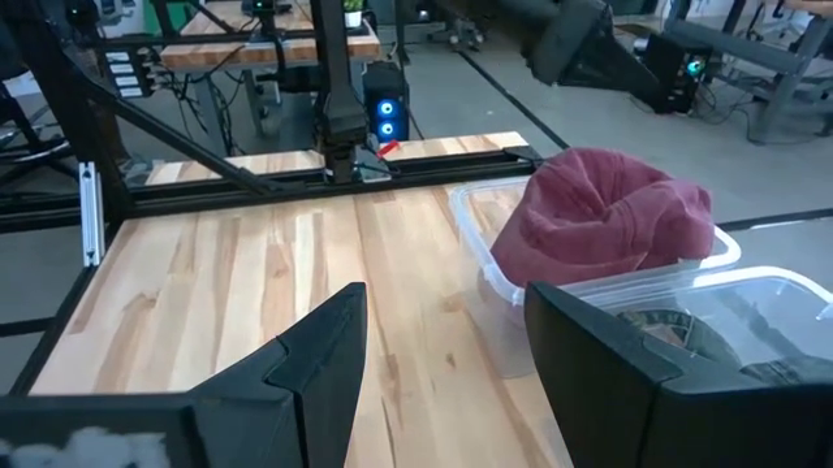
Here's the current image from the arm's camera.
distance from fingertips to the maroon hat: 0.38 meters.
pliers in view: No.
